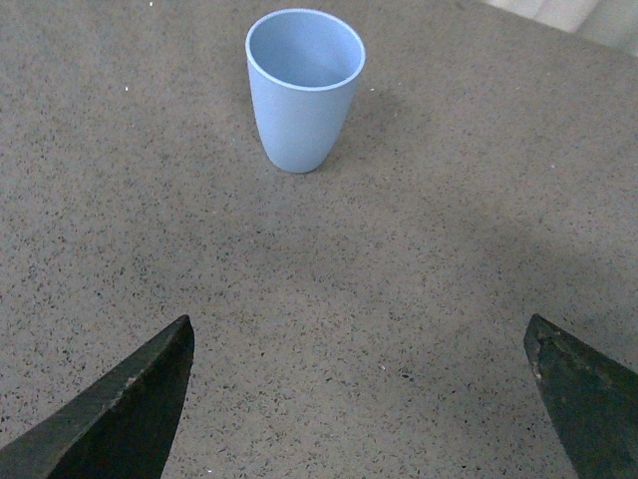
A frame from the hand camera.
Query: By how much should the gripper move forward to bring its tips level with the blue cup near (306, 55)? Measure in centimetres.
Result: 24.7
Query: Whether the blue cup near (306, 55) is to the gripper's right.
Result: no
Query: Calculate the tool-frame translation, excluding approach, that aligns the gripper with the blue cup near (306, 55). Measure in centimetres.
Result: left: 1.7; up: 4.4
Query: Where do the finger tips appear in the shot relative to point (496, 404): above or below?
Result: above
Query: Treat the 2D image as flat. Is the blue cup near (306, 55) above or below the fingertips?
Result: above
